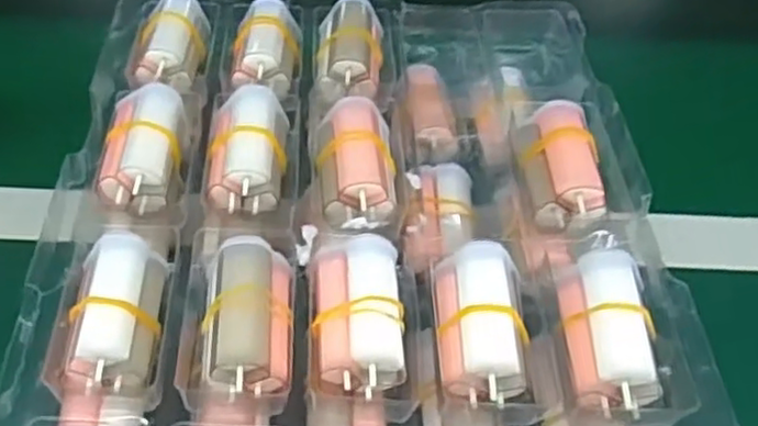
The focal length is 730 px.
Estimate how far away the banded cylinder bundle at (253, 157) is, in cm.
35.8
